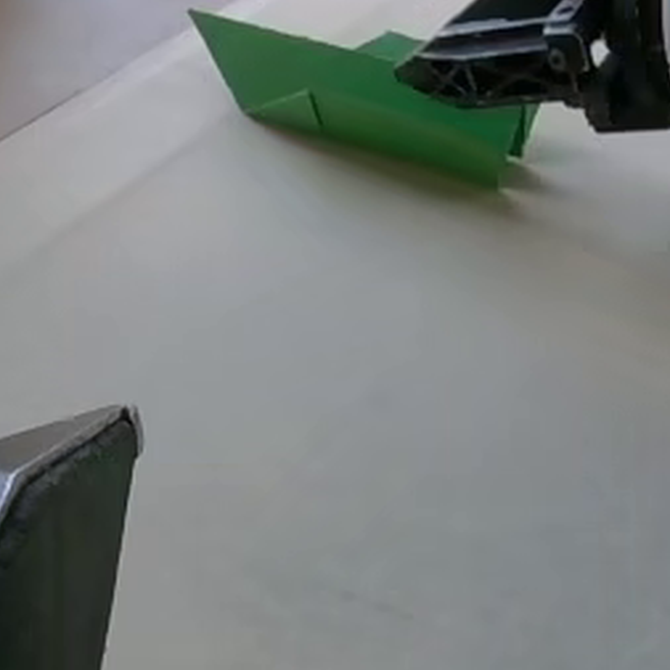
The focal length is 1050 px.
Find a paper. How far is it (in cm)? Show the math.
Position in the image: (303, 86)
Endpoints: (206, 41), (528, 136)
Size in pixels = √((528 - 206)² + (136 - 41)²) = 336 px
Physical size ≈ 13.2 cm
Distance = focal length · physical size / size in pixels = 1050 · 13.2 / 336 = 41.2 cm
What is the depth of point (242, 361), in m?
0.31
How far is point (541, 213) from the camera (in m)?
0.39
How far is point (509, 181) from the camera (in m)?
0.41
